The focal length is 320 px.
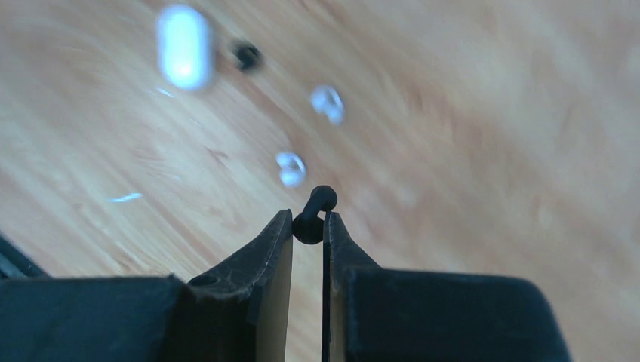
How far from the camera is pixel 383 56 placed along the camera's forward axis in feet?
0.929

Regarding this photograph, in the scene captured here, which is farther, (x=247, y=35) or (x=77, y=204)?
(x=77, y=204)

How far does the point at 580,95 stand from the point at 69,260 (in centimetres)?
49.8

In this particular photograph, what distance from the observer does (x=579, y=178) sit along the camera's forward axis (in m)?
0.291

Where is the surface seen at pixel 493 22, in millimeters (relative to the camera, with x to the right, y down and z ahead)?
(153, -136, 277)

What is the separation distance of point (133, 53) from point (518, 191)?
370mm

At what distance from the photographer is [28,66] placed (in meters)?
0.292

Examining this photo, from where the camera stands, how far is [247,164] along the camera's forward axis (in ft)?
0.976

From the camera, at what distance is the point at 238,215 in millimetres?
303

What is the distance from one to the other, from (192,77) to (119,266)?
0.196 metres

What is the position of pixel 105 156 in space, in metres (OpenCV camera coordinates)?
(-0.197, -0.021, 0.300)

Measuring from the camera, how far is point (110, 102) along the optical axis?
29.4 centimetres

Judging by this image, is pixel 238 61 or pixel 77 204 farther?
pixel 77 204

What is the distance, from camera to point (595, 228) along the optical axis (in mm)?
296

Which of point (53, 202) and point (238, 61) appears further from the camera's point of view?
point (53, 202)

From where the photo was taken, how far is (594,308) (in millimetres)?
305

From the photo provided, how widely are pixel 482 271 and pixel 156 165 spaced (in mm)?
321

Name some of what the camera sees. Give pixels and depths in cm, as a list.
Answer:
- black earbud [312, 219]: 14.1 cm
